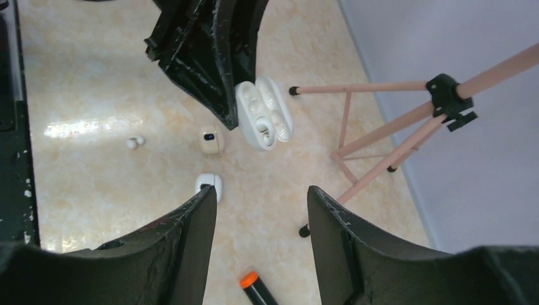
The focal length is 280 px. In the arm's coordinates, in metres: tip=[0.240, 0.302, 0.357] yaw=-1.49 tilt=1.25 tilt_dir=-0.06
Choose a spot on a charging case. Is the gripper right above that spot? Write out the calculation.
Charging case: pixel (264, 120)
Going straight down, the gripper lands at: (183, 233)
Error right in the picture ≈ 0.028 m
Error up in the picture ≈ 0.081 m
Picture right, in the arm's axes = (cos(yaw), sin(yaw)) = (cos(-1.49), sin(-1.49)) = (0.081, -0.997)
Picture up, in the arm's axes = (-sin(yaw), cos(yaw)) = (0.997, 0.081)
Move = error right * picture right + error up * picture up = 0.028 * (0.081, -0.997) + 0.081 * (0.997, 0.081) = (0.083, -0.021) m
New position = tip + move = (0.240, 0.302) + (0.083, -0.021) = (0.323, 0.281) m
Distance to move = sqrt(0.083^2 + (-0.021)^2) = 0.086 m
Lined up (within 0.02 m)? 0.086 >= 0.02, so no
